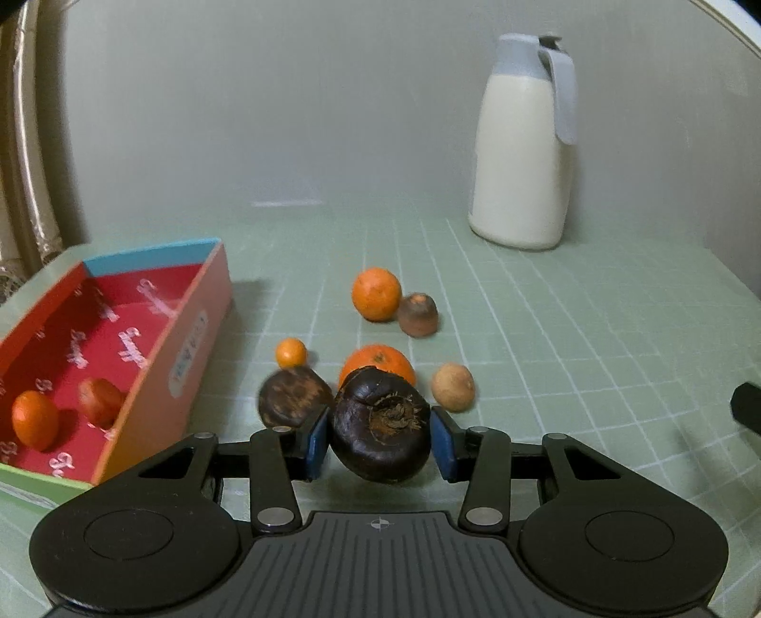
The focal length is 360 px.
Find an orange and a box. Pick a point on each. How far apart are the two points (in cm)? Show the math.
Orange: pixel (376, 293), depth: about 26.4 cm
Box: pixel (136, 318), depth: about 27.9 cm
Gap across the image: about 22.8 cm
Depth gap = 27.9 - 26.4 = 1.5 cm
Distance = sqrt(gap across the image^2 + depth gap^2) = sqrt(22.8^2 + 1.5^2) = 22.8 cm
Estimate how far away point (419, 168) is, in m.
0.479
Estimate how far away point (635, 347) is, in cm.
25.5
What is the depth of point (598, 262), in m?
0.395
